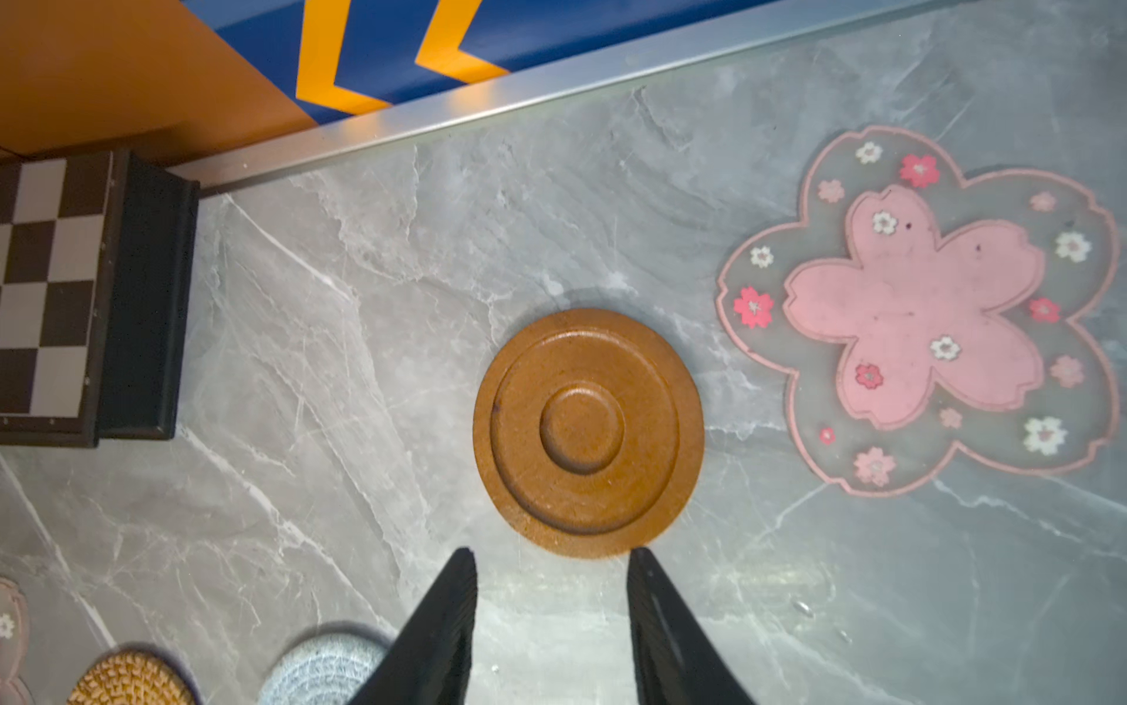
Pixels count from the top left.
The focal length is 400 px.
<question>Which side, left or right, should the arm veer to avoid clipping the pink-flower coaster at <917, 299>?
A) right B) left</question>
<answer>B</answer>
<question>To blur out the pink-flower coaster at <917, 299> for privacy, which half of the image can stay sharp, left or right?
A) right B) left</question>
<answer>B</answer>
